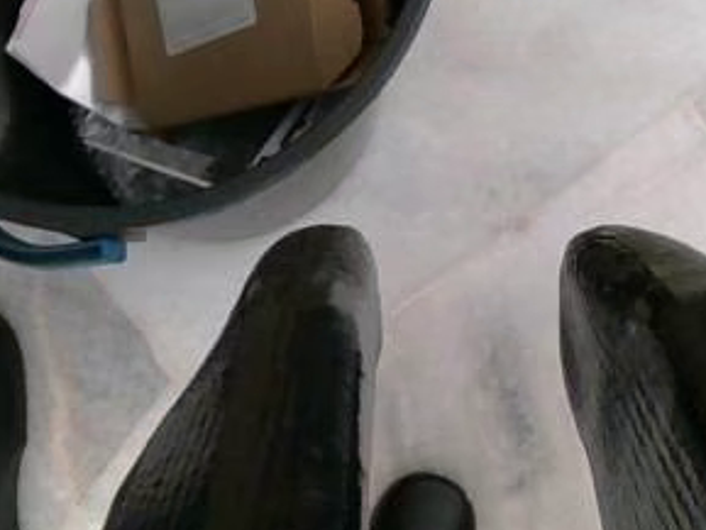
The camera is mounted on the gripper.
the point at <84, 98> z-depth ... 64.7 centimetres
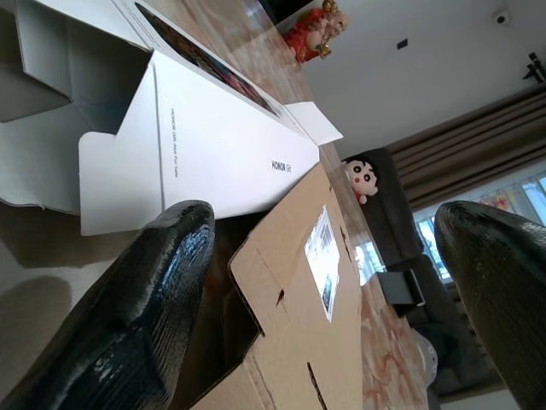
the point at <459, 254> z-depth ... 8.9 centimetres
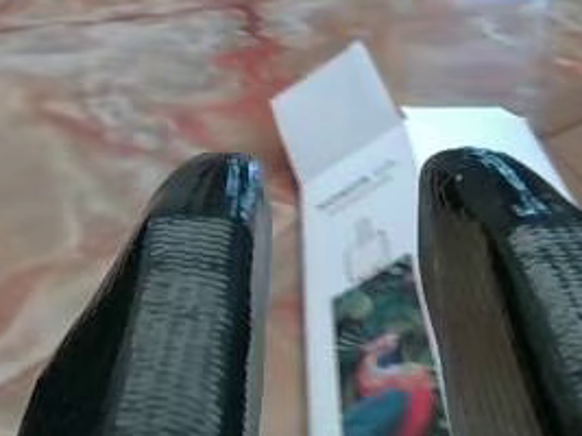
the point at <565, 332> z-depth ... 6.5 centimetres
